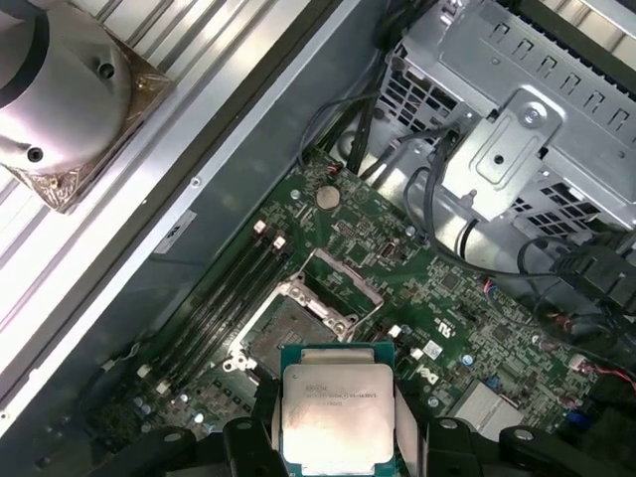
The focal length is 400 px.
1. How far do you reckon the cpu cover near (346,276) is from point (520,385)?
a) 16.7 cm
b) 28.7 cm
a)
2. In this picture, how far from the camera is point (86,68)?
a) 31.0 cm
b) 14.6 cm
a)
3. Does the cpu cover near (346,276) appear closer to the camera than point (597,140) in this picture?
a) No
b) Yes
a)
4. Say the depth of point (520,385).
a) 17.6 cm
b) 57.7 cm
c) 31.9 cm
c)
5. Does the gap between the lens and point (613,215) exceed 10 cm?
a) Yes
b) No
a)
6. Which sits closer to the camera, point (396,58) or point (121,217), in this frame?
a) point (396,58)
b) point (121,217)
a)
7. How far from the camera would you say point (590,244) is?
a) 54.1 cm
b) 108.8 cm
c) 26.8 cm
c)
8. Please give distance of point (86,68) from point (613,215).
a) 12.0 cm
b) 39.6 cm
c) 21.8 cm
b)
